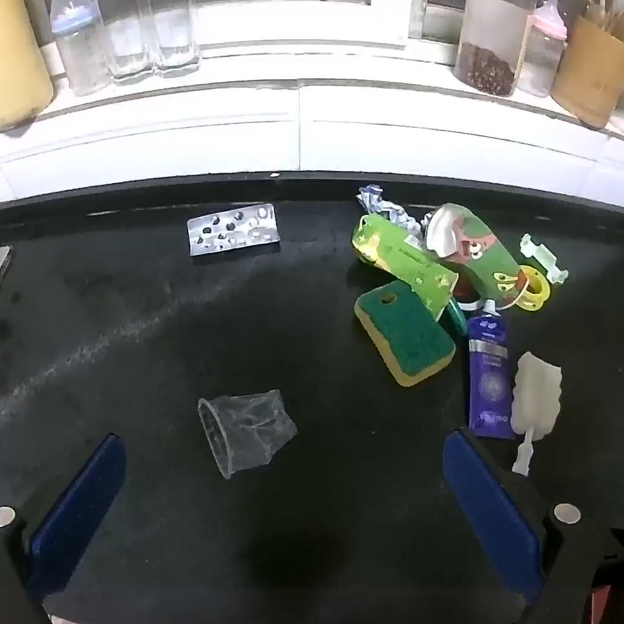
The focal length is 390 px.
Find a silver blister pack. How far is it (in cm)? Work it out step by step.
Position in the image: (233, 229)
Opposite edges: (188, 237), (277, 221)
Apparent span = √((277 - 188)² + (237 - 221)²) = 90 px
Real span ≈ 11.4 cm
Distance = focal length × real span / apparent span = 390 × 11.4 / 90 = 49.4 cm
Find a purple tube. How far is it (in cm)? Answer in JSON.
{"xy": [491, 375], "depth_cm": 35.5}
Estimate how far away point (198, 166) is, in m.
0.49
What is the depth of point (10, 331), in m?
0.42
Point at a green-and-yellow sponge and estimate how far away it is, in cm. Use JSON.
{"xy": [404, 333], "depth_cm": 36.7}
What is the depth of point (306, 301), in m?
0.43
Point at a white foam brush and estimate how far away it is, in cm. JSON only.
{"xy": [539, 394], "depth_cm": 32.4}
